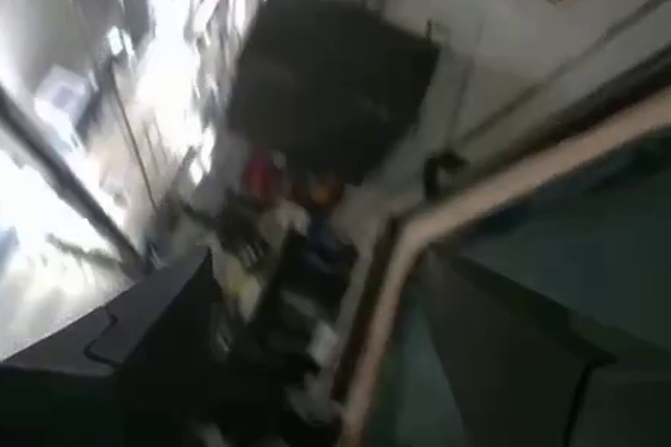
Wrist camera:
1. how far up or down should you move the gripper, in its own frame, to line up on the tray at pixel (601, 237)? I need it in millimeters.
down by 103 millimeters
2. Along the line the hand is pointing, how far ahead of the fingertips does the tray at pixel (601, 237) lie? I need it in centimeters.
approx. 21.4 centimeters
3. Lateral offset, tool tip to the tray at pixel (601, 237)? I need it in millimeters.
right by 225 millimeters
